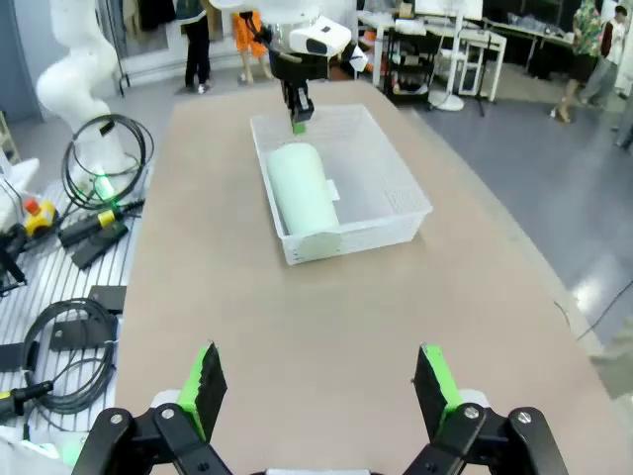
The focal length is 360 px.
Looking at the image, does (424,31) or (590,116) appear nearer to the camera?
(424,31)

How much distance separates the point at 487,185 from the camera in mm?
2087

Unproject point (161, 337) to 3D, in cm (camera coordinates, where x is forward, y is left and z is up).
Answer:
(41.2, 19.6, -11.1)

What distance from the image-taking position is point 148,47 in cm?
332.5

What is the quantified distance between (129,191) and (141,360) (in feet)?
1.943

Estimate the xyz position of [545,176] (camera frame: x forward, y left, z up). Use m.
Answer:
(2.199, -1.650, 0.525)

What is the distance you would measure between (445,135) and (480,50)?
1140 millimetres

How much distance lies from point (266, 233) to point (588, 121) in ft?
14.059

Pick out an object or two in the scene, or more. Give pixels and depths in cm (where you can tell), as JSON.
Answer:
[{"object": "cup", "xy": [302, 189], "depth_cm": 47.0}, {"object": "basket", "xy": [396, 204]}]

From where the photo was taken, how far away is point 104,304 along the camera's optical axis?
23.64 inches

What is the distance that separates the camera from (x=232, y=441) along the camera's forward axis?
0.325 metres

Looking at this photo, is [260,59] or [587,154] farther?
[260,59]

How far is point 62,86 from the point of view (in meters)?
0.581

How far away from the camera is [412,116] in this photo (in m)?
2.742

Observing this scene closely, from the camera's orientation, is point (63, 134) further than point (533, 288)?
Yes

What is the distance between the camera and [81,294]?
0.632 m

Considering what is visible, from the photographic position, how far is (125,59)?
10.893 ft

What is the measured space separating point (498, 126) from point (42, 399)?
3.327 metres
